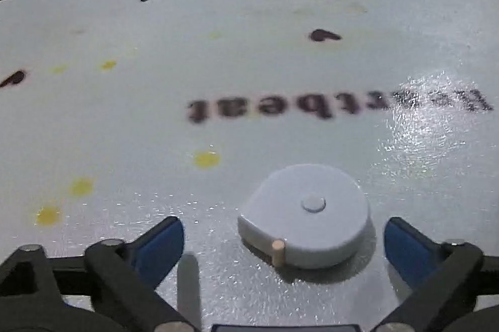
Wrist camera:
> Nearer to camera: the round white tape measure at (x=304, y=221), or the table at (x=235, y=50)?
the round white tape measure
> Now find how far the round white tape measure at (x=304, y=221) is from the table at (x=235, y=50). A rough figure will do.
19 cm
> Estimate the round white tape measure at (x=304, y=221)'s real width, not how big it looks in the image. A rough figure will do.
5 cm
